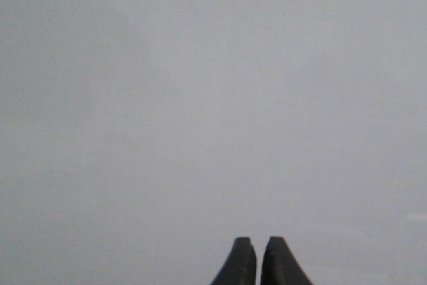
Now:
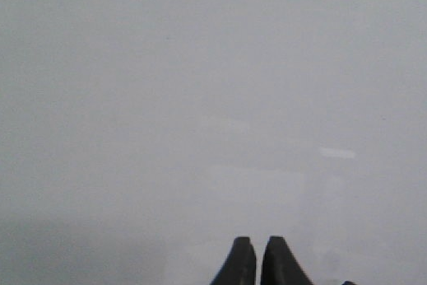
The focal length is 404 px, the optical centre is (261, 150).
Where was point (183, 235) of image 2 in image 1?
[293, 200]
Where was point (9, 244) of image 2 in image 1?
[132, 201]
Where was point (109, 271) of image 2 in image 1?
[220, 237]
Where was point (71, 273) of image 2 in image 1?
[184, 237]
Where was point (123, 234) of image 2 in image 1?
[236, 196]
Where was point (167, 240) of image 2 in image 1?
[277, 205]
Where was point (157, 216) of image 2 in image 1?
[268, 178]
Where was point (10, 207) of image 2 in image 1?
[138, 164]
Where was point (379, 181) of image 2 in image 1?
out of view
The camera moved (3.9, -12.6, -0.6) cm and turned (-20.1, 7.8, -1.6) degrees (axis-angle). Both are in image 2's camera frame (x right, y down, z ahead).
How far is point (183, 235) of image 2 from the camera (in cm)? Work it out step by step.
Same point in image 1: (293, 200)
Lens distortion: small
Corrected for the turn = (293, 200) rotated by (20.1, -7.8, 1.6) degrees = (238, 56)
Disparity in y = 56 - 235 = -179 px
Pixels from centre = 56 - 150 = -94 px
Depth = (focal length * move down - pixels from centre * move ahead) / disparity = (404 * (-12.6) - (-94) * (-0.6)) / (-179) = (-5090.4 - 56.4) / (-179) = -5146.8 / (-179) = 28.8 cm
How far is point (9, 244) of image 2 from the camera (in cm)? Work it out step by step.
Same point in image 1: (132, 201)
Lens distortion: small
Corrected for the turn = (132, 201) rotated by (20.1, -7.8, 1.6) degrees = (65, 51)
Disparity in y = 51 - 244 = -193 px
Pixels from centre = 51 - 150 = -99 px
Depth = (focal length * move down - pixels from centre * move ahead) / disparity = (404 * (-12.6) - (-99) * (-0.6)) / (-193) = (-5090.4 - 59.4) / (-193) = -5149.8 / (-193) = 26.7 cm
